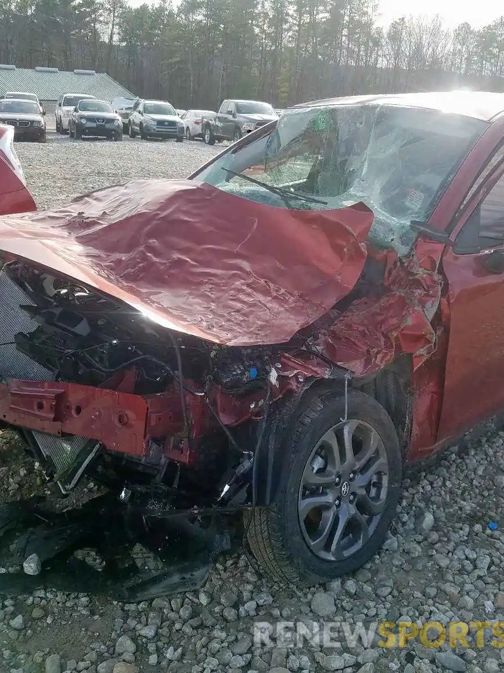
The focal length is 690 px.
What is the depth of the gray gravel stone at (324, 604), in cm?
271.7
